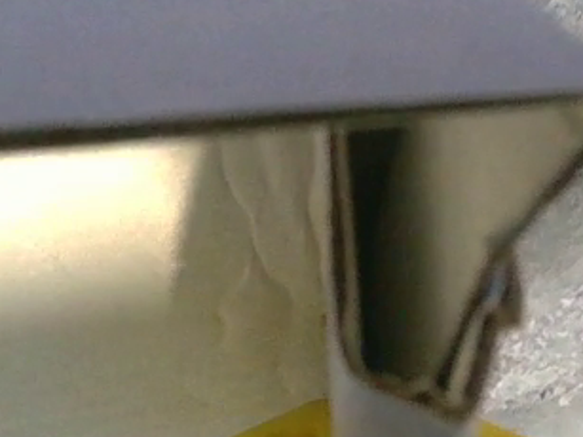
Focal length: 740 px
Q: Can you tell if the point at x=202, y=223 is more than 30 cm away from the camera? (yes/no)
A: No
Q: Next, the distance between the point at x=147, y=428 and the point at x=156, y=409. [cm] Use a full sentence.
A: The distance from the point at x=147, y=428 to the point at x=156, y=409 is 0.4 cm.
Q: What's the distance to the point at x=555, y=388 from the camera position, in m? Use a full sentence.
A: Relative to the camera, the point at x=555, y=388 sits at a depth of 0.163 m.
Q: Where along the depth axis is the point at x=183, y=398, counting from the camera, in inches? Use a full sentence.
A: Seen from the camera, the point at x=183, y=398 lies at a depth of 5.4 in.
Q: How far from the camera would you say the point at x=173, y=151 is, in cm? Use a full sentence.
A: Looking through the camera, the point at x=173, y=151 is about 12.5 cm away.
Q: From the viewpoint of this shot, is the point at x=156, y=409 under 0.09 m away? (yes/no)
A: No
